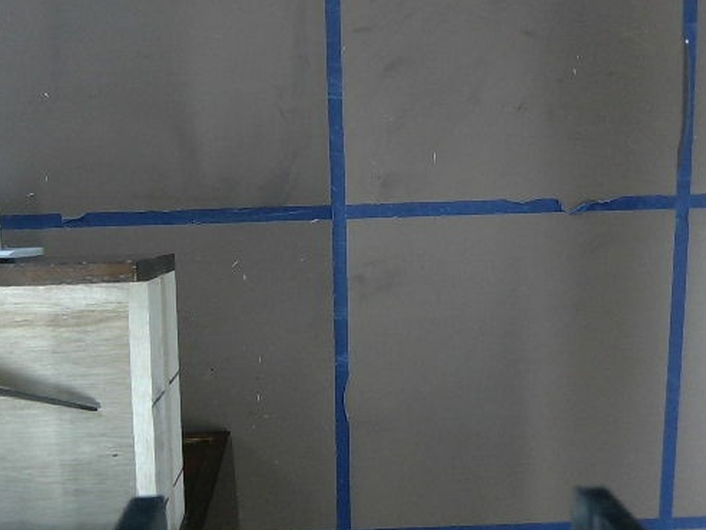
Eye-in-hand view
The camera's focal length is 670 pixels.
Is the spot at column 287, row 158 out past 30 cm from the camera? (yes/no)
Yes
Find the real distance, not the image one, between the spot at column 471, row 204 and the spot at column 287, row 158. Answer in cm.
Around 12.8 cm
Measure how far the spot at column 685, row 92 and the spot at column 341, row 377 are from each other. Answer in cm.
Around 29.9 cm
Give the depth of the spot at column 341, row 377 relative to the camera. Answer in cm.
Around 46.5 cm
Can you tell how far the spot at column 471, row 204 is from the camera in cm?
Around 45.4 cm
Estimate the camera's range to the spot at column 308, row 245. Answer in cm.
Around 45.0 cm
